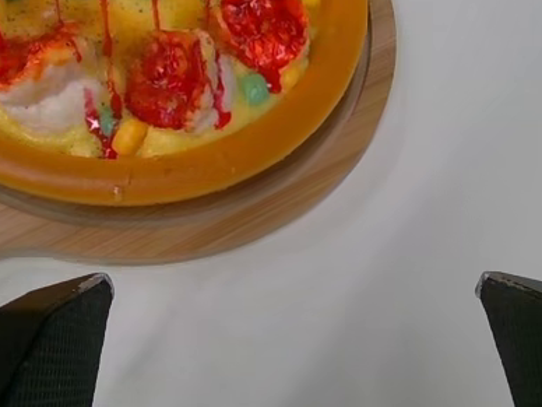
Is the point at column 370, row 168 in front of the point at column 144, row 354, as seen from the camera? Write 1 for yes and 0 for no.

0

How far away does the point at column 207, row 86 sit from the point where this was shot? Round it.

15cm.

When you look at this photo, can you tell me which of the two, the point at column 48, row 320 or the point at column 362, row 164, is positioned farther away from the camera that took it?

The point at column 362, row 164.

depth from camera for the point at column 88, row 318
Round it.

9cm.

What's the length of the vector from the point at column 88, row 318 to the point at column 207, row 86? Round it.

8cm.

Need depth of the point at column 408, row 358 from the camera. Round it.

18cm.

